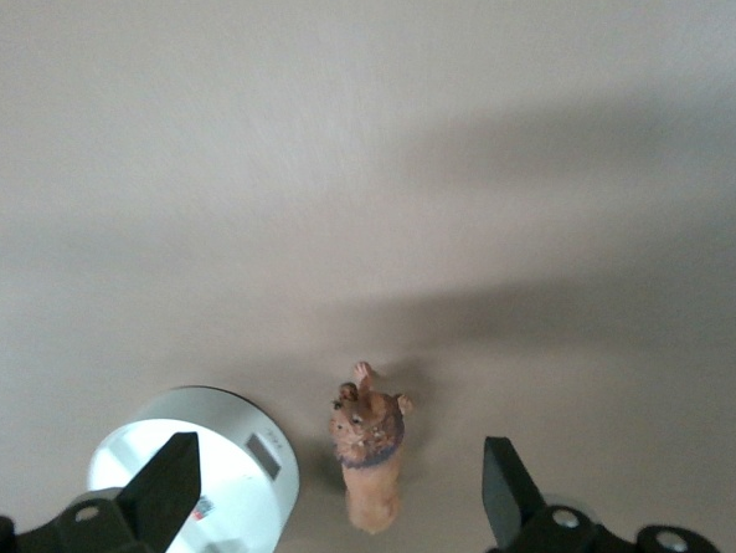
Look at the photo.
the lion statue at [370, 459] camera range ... 20.9 centimetres
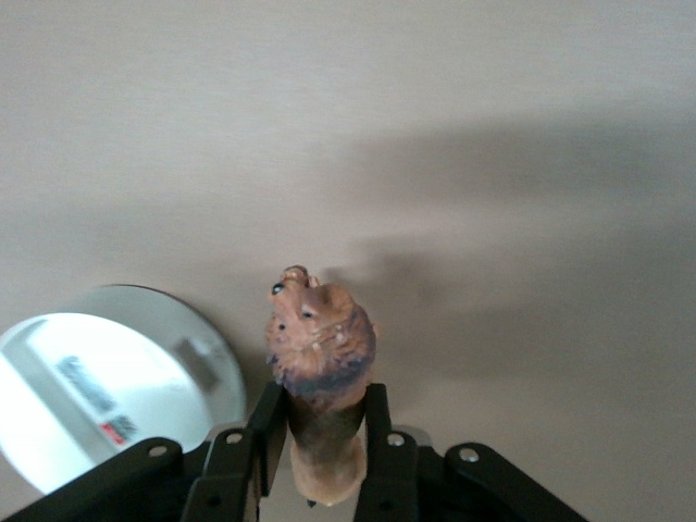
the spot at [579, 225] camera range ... 18.0 centimetres
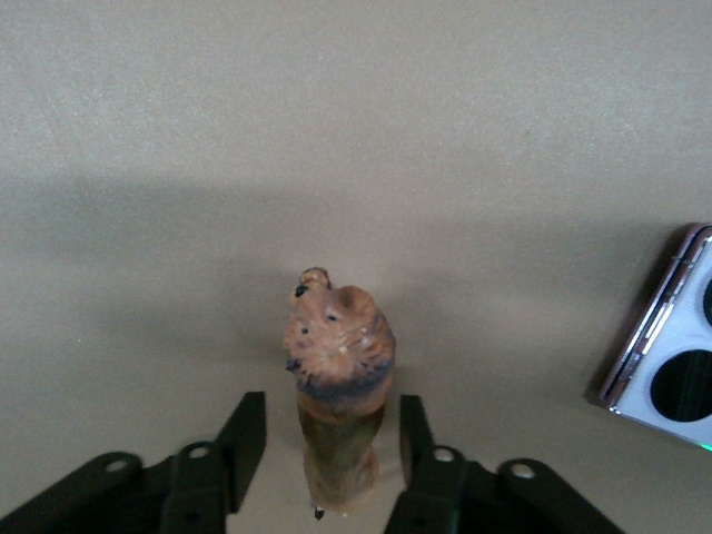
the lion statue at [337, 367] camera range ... 11.1 centimetres
